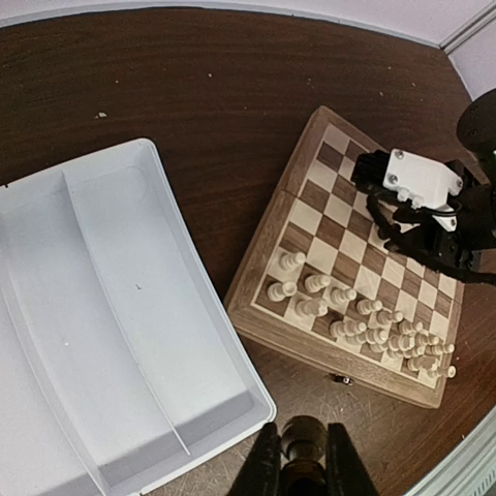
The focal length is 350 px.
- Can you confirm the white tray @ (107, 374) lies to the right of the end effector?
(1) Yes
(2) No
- 2
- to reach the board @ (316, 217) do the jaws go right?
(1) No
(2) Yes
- 2
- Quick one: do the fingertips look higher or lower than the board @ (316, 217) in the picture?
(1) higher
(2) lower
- 2
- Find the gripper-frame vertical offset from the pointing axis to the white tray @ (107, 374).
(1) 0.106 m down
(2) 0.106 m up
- 1
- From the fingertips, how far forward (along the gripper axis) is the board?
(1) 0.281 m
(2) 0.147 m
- 1
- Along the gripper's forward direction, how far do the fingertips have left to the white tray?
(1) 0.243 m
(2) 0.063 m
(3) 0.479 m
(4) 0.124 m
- 4
